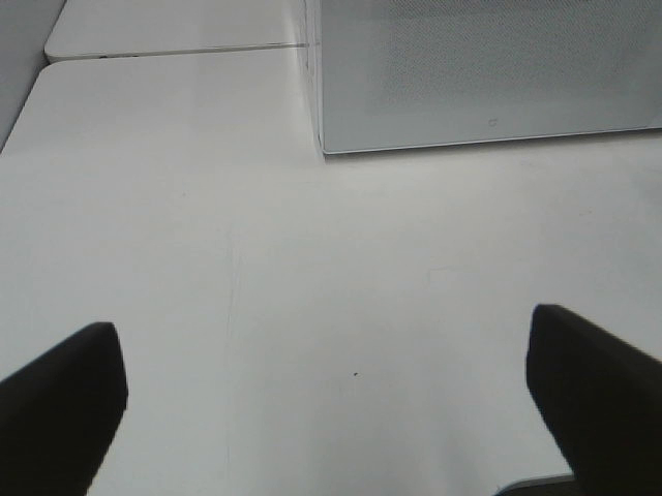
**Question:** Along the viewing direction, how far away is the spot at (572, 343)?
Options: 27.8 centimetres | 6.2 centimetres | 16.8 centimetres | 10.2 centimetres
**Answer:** 10.2 centimetres

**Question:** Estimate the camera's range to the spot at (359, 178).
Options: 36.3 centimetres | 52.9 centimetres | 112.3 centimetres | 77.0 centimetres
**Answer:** 52.9 centimetres

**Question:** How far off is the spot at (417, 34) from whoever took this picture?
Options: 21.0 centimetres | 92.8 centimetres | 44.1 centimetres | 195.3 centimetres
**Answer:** 44.1 centimetres

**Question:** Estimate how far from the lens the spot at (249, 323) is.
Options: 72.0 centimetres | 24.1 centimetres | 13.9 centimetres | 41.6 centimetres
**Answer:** 41.6 centimetres

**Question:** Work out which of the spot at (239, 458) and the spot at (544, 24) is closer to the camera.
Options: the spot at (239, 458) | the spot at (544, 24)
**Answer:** the spot at (239, 458)

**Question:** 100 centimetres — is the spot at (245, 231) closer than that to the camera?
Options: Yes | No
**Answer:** Yes

